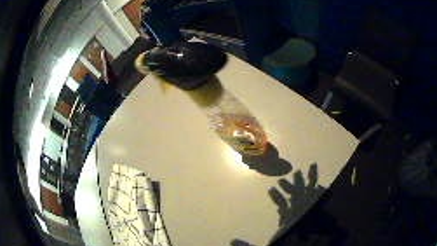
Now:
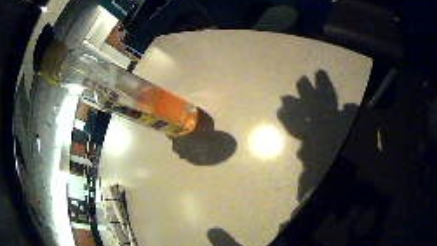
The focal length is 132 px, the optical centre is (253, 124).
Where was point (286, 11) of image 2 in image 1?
[306, 48]
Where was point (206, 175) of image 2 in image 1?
[269, 182]
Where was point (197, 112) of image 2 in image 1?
[265, 145]
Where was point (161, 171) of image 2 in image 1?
[226, 176]
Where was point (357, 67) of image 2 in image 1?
[351, 145]
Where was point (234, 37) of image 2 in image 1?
[290, 98]
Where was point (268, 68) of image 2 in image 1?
[311, 133]
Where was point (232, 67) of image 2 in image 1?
[289, 123]
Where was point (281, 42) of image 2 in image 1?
[319, 118]
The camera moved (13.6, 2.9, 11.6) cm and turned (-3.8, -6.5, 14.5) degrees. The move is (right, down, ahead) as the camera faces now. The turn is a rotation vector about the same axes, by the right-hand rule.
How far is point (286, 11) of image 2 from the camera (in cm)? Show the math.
Match in image 1: (306, 48)
Lens distortion: too large to triangulate
Depth by eye ≈ 80.9 cm
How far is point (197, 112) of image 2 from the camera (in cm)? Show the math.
Match in image 1: (265, 145)
Lens distortion: small
Corrected for the turn = (265, 145) rotated by (3.8, 6.5, -14.5) degrees = (284, 131)
Parallax in x = 284 − 197 = 87 px
Pixels from centre = 284 − 253 = 31 px
Depth = (focal length × move right − pixels from centre × move ahead) ÷ parallax = (132 × 13.6 − 31 × 11.6) ÷ 87 = (1795.2 − 359.6) ÷ 87 = 1435.6 ÷ 87 = 16.5 cm
